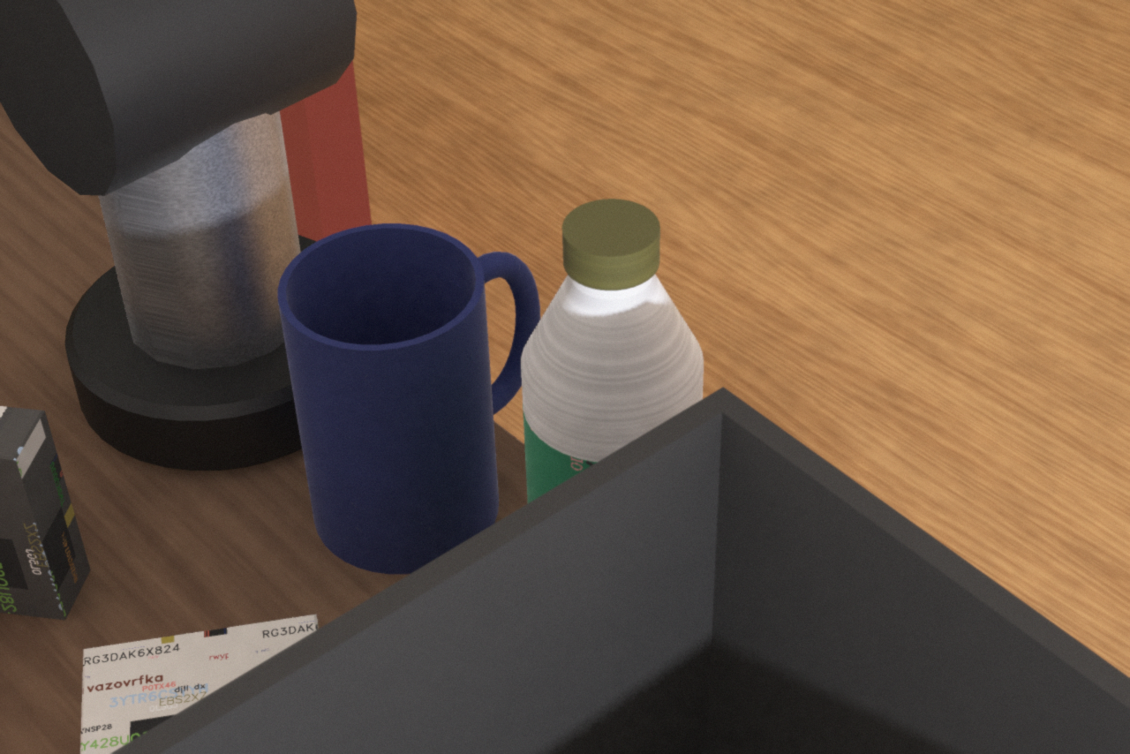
more distant: the mug located at x=401, y=400 or the point at x=690, y=12	The point at x=690, y=12.
more distant: the point at x=24, y=144 or the point at x=462, y=183	The point at x=462, y=183.
more distant: the point at x=1021, y=740 or the point at x=870, y=466	The point at x=870, y=466.
more distant: the point at x=456, y=373 or the point at x=92, y=213	The point at x=92, y=213.
distance the point at x=1021, y=740 to the mug located at x=401, y=400	10.1in.
the point at x=870, y=466 / the point at x=24, y=144 distance	41.1in.
straight-line distance the point at x=92, y=213 to the point at x=690, y=12	66.1in.
